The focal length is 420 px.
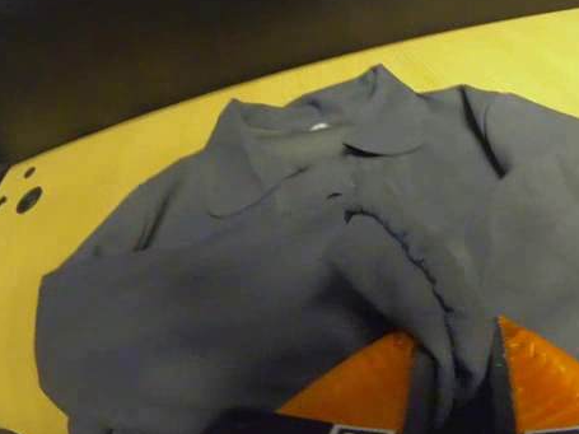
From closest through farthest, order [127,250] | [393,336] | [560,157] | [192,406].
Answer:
[393,336]
[192,406]
[560,157]
[127,250]

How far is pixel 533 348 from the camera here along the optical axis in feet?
0.35

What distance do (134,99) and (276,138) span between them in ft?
0.90

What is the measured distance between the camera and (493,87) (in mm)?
354

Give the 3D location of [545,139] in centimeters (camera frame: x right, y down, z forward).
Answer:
(19.1, -6.4, 25.7)

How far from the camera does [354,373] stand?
0.367ft

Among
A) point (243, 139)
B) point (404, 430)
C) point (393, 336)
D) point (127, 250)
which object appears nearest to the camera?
point (404, 430)

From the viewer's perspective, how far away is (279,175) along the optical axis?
13.92 inches

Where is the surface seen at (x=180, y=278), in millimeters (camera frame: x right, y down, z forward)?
(-81, 50, 286)

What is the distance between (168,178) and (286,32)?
0.25m

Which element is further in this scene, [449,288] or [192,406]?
[192,406]

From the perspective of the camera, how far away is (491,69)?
1.241 feet

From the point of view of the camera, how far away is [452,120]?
1.079ft

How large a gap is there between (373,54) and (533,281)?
403 mm

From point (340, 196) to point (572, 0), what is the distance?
19.91 inches

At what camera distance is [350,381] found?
10.8cm

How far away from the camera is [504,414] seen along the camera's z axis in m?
0.08

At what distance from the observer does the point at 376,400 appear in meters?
0.10

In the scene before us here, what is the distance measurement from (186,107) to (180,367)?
40.1cm

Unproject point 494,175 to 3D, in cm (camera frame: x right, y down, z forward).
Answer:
(14.8, -3.3, 26.8)

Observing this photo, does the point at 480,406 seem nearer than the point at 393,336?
Yes

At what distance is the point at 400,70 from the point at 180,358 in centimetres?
40.1

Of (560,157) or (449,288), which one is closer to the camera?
(449,288)
